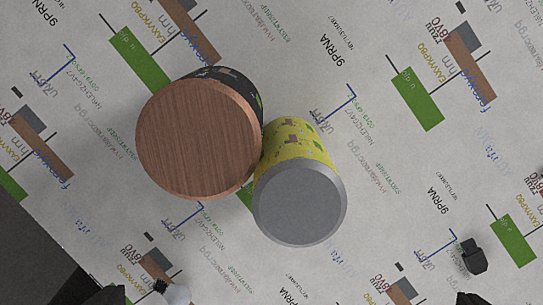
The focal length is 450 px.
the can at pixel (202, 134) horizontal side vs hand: Left
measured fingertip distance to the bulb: 10.9 inches
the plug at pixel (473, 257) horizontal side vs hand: Right
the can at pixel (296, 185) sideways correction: 0.3 inches to the right
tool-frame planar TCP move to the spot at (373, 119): 3.2 inches to the right, 0.4 inches up
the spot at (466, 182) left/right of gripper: Right
